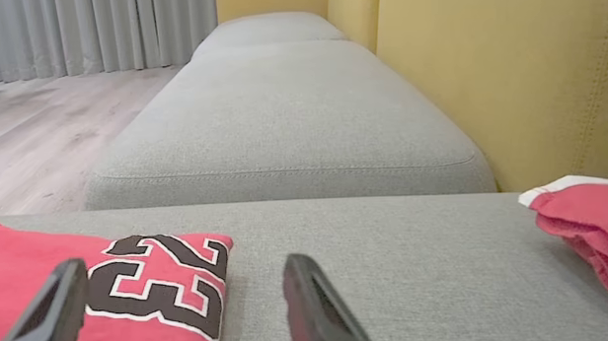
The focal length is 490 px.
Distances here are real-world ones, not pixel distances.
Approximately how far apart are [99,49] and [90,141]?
1.964 m

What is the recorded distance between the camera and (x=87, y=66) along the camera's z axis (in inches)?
142.95

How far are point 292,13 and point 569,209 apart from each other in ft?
7.910

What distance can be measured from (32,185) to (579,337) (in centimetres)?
158.6

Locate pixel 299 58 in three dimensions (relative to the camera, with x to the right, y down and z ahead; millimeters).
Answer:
(-16, -260, 1211)

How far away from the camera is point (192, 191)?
0.628 meters

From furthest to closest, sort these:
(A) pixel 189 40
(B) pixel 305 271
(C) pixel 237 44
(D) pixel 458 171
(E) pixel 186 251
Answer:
(A) pixel 189 40, (C) pixel 237 44, (D) pixel 458 171, (E) pixel 186 251, (B) pixel 305 271

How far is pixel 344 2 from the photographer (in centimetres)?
212.4

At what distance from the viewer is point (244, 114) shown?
0.769m

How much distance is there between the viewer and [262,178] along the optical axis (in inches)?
25.04

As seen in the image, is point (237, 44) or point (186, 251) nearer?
point (186, 251)

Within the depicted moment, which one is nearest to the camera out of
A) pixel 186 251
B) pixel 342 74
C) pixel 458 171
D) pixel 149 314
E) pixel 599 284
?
pixel 149 314

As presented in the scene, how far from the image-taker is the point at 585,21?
579 millimetres

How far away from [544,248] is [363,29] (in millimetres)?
1447

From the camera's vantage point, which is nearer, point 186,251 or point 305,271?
point 305,271

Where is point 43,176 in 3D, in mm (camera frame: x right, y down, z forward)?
(-899, 9, 1563)

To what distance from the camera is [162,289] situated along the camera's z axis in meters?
0.231

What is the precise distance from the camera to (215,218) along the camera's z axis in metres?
0.414

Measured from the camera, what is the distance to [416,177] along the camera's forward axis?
2.130 ft

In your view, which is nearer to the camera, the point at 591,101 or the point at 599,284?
the point at 599,284

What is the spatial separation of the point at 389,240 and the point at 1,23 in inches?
160.27

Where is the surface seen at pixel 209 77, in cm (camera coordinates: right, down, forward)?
(-20.3, -20.3, 106.8)

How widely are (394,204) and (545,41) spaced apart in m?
0.315
